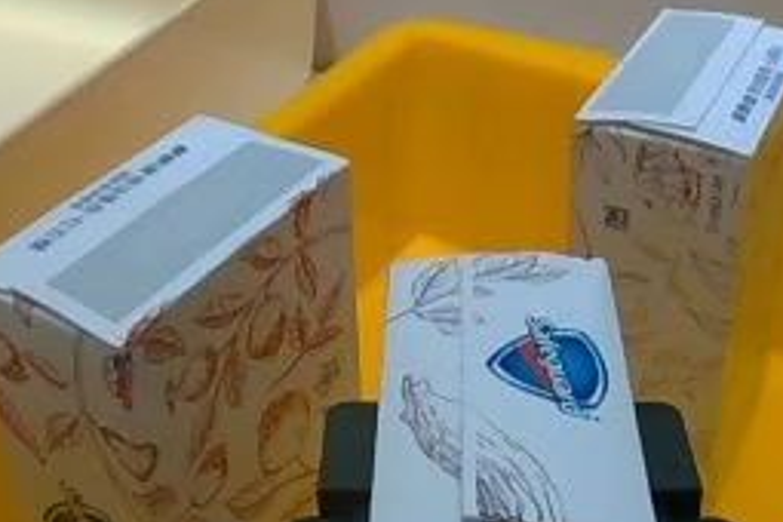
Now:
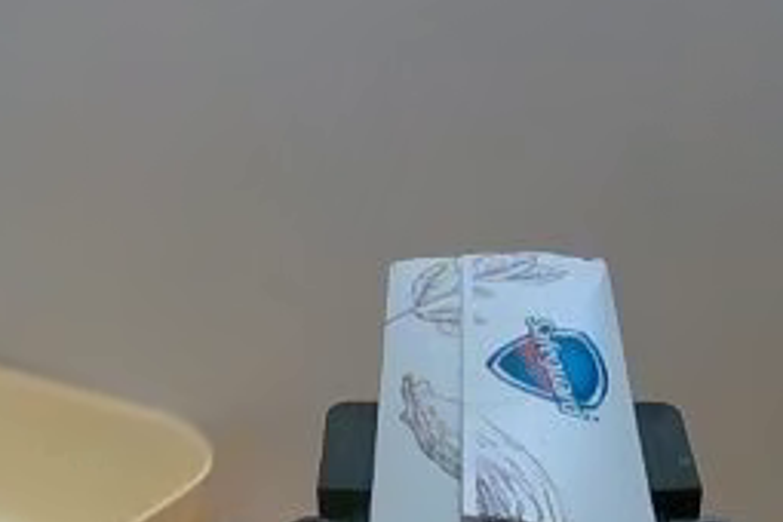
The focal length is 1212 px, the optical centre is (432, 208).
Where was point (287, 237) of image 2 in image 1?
out of view
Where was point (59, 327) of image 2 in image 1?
out of view
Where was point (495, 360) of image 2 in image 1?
moved
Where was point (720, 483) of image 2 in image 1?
out of view
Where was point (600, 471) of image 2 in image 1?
moved
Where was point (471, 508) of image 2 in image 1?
moved
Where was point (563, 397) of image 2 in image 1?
moved
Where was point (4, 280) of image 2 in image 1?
out of view
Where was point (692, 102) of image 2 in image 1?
out of view
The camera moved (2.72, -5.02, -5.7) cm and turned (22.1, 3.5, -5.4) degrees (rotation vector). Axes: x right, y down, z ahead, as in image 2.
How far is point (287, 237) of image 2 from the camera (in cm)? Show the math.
In image 1: out of view, so can't triangulate
Depth ~ 48.2 cm
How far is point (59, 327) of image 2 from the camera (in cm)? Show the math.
In image 1: out of view, so can't triangulate
Depth ~ 53.9 cm
